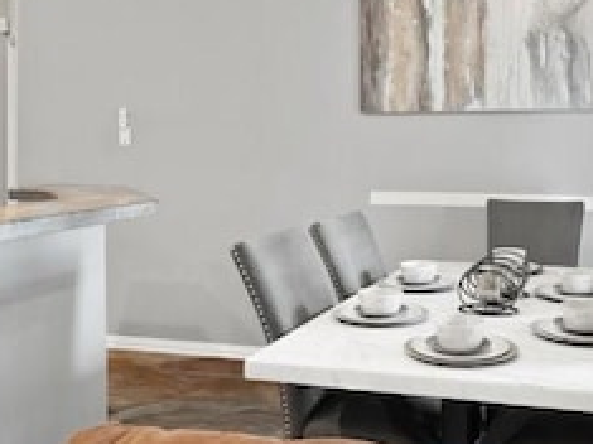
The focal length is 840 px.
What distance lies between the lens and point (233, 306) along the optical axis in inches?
196

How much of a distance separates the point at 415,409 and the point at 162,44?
3.14 metres

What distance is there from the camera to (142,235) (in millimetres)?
5149

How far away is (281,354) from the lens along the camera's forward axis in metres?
2.18

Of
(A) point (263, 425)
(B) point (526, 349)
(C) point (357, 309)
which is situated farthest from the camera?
(A) point (263, 425)

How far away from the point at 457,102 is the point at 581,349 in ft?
7.75

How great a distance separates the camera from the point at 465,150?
14.3 feet

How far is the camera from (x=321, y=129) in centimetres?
468

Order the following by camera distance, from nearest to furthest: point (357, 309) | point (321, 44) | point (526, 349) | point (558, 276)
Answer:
point (526, 349), point (357, 309), point (558, 276), point (321, 44)

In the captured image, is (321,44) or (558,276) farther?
(321,44)

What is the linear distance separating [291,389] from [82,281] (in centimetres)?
99

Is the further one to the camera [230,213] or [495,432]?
[230,213]

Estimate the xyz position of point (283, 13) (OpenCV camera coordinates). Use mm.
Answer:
(-62, -1179, 4720)

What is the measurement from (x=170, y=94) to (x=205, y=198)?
0.65 metres

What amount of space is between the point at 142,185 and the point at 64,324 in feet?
7.25

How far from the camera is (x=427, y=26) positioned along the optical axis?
4.36 metres

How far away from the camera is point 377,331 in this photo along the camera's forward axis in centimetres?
240

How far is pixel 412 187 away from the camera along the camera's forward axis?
4498mm

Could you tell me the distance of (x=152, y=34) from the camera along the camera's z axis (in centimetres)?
504

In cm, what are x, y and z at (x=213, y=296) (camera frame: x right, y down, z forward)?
(-46, 42, 502)

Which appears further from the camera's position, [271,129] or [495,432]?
[271,129]

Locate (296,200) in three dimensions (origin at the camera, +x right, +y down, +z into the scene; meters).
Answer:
(0.01, -0.13, 4.77)

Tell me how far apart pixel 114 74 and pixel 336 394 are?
3094 millimetres
